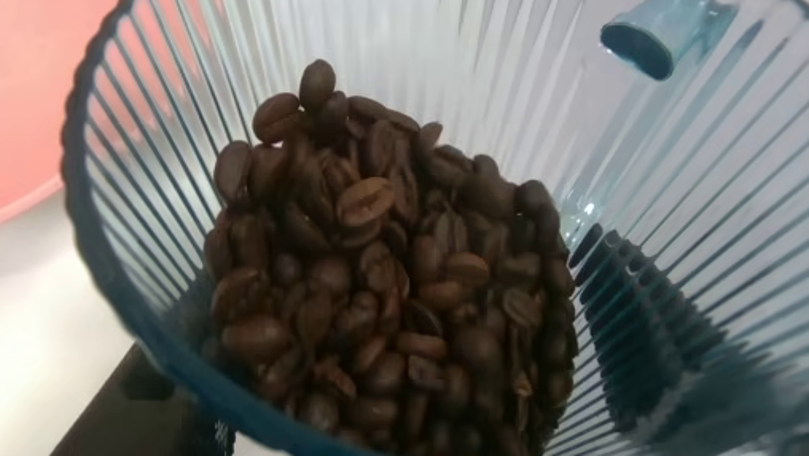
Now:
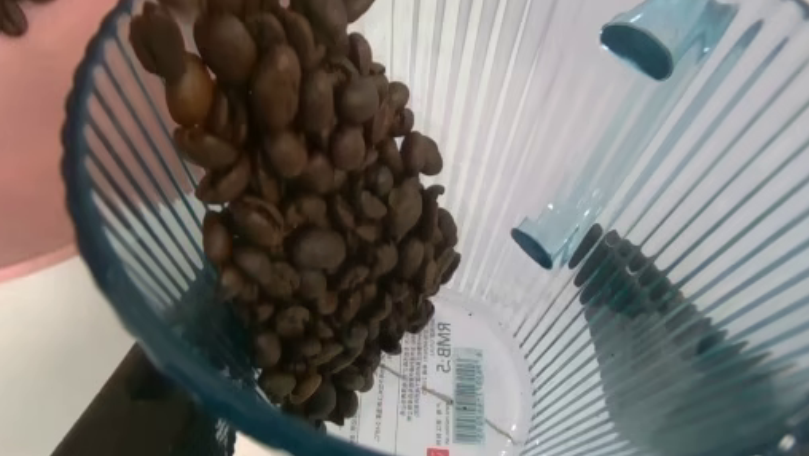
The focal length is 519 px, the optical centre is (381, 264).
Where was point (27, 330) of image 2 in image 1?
[109, 354]
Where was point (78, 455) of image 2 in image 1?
on the gripper
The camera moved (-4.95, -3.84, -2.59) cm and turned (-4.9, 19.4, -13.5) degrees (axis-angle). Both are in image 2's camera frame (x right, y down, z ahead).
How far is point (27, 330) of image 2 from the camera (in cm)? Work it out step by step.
Same point in image 1: (109, 354)
Lens distortion: small
Without the rotation = (109, 354) rotated by (4.9, -19.4, 13.5) degrees = (-186, 219)
Disparity in x = -186 - 27 = -213 px
Pixels from centre = -186 - 381 = -567 px
Depth = (focal length * move right - pixels from centre * move ahead) / disparity = (519 * (-4.95) - (-567) * (-2.59)) / (-213) = (-2569.05 - 1468.53) / (-213) = -4037.58 / (-213) = 19.0 cm
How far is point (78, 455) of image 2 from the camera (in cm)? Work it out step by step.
Same point in image 1: it moves with the camera, so can't triangulate
Depth by eye ≈ 6.9 cm
